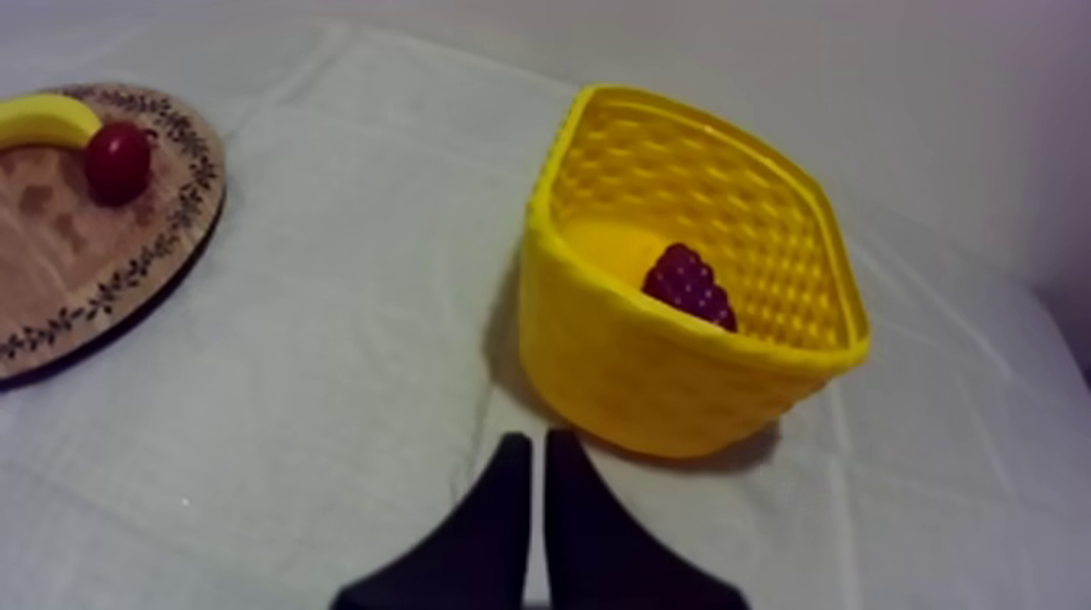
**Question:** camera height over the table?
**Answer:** It's 26.5 centimetres up.

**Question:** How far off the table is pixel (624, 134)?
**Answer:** Its height is 7.7 centimetres.

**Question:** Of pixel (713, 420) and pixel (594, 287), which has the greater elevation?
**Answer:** It's pixel (594, 287).

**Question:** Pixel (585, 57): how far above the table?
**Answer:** Its height is 3.2 centimetres.

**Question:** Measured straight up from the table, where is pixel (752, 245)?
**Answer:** It's 4.2 centimetres up.

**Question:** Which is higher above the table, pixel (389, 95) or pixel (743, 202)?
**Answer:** It's pixel (743, 202).

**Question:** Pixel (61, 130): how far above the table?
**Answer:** It's 2.1 centimetres up.

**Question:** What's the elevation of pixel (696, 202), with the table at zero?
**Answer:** Its height is 4.4 centimetres.

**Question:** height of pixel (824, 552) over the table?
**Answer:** Its height is 0.0 centimetres.

